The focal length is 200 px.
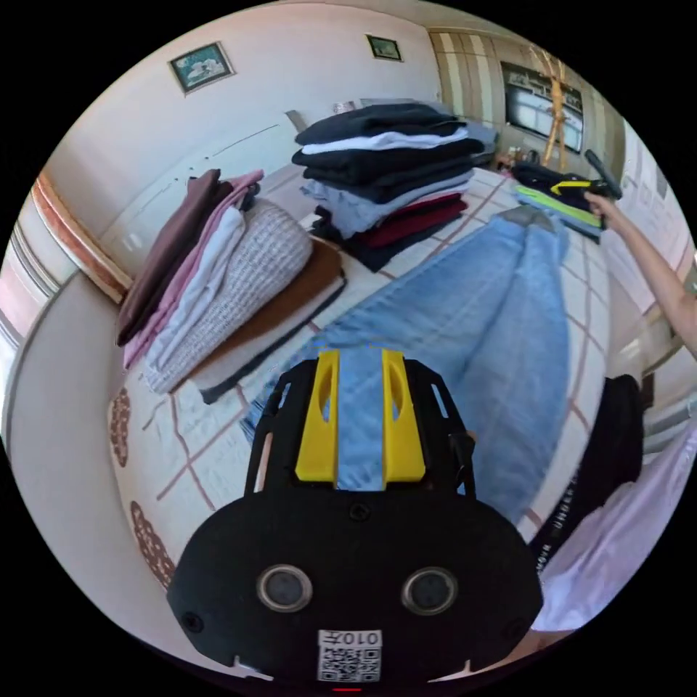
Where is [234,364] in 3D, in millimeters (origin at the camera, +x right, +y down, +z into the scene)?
(-214, 16, 340)

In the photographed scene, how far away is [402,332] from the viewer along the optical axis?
0.353m

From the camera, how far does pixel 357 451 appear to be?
0.280m

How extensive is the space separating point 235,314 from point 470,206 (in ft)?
2.568

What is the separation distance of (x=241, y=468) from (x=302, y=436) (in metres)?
0.344

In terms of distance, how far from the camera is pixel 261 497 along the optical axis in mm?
49

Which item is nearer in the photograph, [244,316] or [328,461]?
[328,461]

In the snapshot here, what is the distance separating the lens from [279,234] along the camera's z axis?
0.804ft

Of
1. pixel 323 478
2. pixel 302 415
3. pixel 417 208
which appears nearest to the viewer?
pixel 323 478

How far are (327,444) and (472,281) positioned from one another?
0.451 m

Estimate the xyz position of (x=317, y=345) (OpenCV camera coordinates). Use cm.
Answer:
(-5.9, -1.8, 36.5)

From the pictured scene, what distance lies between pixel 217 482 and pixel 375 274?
0.560 metres

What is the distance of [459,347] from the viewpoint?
0.320 m

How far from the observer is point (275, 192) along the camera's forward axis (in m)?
0.958

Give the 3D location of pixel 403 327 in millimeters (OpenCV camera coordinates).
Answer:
(95, -49, 357)

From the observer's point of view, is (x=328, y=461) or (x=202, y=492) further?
(x=202, y=492)

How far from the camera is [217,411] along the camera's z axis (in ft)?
1.205

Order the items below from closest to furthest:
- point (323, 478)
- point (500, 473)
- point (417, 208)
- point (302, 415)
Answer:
point (323, 478), point (302, 415), point (500, 473), point (417, 208)

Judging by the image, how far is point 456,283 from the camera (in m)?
0.381

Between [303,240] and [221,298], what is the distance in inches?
5.82

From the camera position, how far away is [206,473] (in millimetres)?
313

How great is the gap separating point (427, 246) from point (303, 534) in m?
0.571
